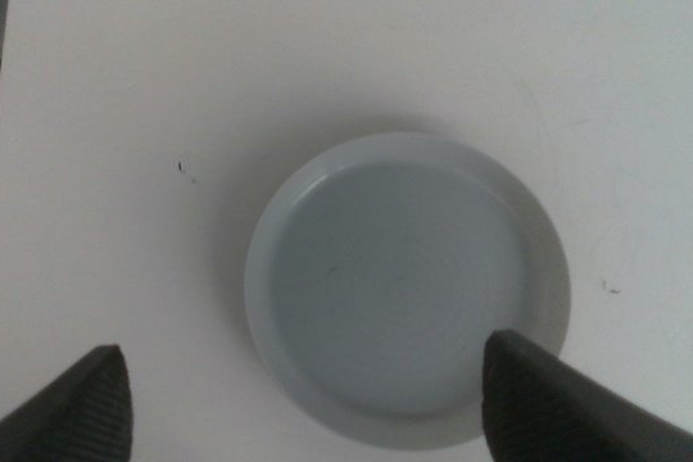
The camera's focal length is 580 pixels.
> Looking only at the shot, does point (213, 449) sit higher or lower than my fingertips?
lower
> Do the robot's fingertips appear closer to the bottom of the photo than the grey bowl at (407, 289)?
yes
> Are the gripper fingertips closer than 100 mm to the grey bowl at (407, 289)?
no
